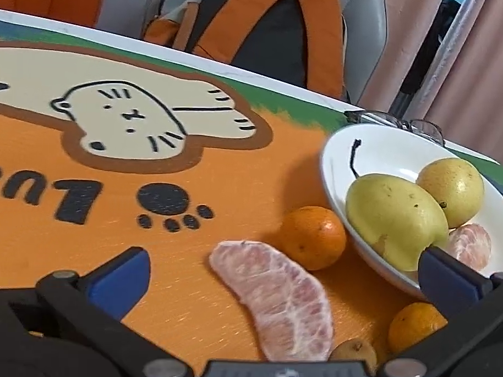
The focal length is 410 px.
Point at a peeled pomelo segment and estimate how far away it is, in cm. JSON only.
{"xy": [471, 245], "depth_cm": 30.2}
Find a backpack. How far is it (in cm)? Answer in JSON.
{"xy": [256, 23], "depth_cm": 67.7}
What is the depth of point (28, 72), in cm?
32.7
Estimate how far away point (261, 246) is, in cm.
24.2
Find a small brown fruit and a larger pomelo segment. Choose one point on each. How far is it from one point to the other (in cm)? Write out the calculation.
Small brown fruit: at (353, 350), depth ≈ 19.8 cm
Larger pomelo segment: at (284, 298), depth ≈ 22.2 cm
Offset across the image ≈ 4.3 cm
Depth offset = 22.2 - 19.8 = 2.4 cm
Straight-line distance = √(offset across the image² + depth offset²) = √(4.3² + 2.4²) = 4.9 cm
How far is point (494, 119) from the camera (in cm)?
174.0
